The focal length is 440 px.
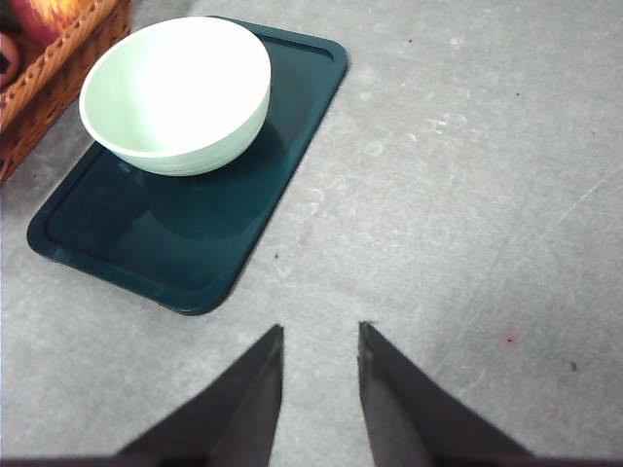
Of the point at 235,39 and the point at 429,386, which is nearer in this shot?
the point at 429,386

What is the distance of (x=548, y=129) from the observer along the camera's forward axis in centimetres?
34.2

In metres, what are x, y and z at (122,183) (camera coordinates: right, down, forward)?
(-0.152, -0.038, 0.341)

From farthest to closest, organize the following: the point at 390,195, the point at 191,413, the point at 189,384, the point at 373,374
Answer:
the point at 390,195, the point at 189,384, the point at 373,374, the point at 191,413

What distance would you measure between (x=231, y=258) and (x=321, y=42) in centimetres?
21.9

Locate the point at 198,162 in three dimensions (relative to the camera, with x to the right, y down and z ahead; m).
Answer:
(-0.081, -0.046, 0.292)

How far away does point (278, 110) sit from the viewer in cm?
36.7

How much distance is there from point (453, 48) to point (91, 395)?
388 millimetres

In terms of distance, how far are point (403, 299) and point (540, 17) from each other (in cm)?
30.5

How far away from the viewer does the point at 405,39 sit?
401 millimetres

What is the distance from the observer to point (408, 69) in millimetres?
383

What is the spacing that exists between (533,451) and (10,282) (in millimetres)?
351

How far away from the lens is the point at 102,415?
0.867 feet

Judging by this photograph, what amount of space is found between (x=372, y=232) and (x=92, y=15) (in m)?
0.28

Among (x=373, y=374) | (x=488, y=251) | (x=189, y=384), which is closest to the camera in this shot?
(x=373, y=374)

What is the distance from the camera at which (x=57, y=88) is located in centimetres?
36.2

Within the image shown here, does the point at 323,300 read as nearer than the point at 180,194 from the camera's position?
Yes

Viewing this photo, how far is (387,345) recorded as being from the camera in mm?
109

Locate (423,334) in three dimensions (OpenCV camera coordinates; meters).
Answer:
(0.065, 0.064, 0.275)

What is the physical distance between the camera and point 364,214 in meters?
0.32

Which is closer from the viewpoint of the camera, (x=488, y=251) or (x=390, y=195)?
(x=488, y=251)

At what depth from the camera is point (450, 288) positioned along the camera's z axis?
0.944ft

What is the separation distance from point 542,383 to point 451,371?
52 millimetres
